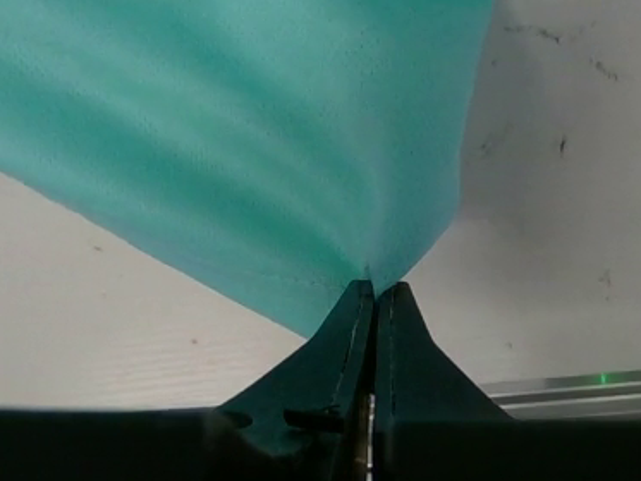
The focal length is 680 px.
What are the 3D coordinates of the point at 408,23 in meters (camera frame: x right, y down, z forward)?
(0.023, -0.057, 0.172)

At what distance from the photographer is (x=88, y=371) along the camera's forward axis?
300 mm

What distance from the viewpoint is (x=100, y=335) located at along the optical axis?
0.927 feet

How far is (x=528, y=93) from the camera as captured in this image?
0.600 ft

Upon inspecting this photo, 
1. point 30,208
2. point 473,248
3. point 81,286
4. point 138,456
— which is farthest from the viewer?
point 81,286

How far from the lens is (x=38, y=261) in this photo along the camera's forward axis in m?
0.261

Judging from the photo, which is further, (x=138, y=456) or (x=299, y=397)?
(x=299, y=397)

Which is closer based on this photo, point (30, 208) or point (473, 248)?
point (473, 248)

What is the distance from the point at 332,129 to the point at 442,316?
9.1 centimetres

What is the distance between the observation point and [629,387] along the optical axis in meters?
0.252

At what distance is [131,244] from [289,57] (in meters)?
0.098

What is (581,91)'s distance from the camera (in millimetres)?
179

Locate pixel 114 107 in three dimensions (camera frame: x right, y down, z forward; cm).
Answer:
(-5.9, -3.9, 20.4)

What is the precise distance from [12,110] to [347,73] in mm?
103

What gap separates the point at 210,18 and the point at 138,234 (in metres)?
0.079

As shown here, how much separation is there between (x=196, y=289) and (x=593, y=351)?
0.490 feet

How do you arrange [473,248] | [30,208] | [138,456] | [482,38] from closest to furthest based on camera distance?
1. [138,456]
2. [482,38]
3. [473,248]
4. [30,208]

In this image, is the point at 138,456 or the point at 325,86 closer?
the point at 138,456

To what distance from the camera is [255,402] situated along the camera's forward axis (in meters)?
0.083

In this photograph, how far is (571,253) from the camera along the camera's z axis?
0.708 feet

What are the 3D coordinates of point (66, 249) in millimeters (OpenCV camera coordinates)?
(-90, 3, 254)

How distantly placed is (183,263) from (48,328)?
8.1 cm

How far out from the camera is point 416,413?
0.255 ft
